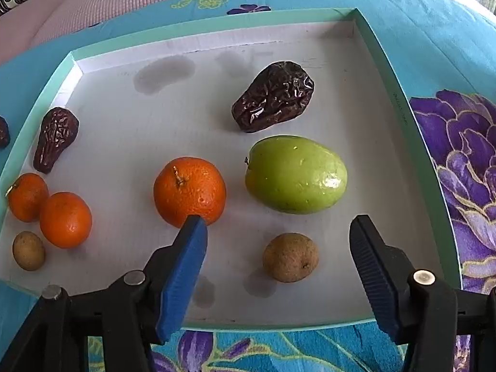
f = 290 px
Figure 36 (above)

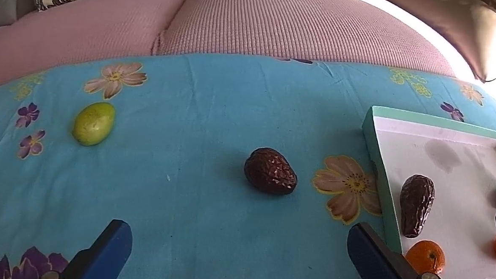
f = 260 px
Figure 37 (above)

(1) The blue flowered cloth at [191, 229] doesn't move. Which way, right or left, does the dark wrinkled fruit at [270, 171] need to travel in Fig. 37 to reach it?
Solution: Left.
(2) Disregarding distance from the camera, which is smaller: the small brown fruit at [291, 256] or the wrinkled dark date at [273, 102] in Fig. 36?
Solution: The small brown fruit.
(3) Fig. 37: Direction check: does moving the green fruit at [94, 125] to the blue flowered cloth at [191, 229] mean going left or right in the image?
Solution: Right.
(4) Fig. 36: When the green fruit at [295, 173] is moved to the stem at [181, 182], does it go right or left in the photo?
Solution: Left.
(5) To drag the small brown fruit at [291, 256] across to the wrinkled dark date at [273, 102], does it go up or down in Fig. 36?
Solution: Up.
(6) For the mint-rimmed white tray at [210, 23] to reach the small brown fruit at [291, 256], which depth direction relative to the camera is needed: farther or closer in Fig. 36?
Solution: Closer.
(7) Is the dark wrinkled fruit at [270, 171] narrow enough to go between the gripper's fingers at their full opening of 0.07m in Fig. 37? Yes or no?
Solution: Yes.
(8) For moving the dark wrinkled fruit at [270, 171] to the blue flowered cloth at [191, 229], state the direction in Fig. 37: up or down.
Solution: Down.
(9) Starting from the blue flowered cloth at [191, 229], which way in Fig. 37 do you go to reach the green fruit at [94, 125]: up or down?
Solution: Up.
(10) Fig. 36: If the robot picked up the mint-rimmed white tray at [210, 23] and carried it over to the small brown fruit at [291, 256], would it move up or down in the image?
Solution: Down.
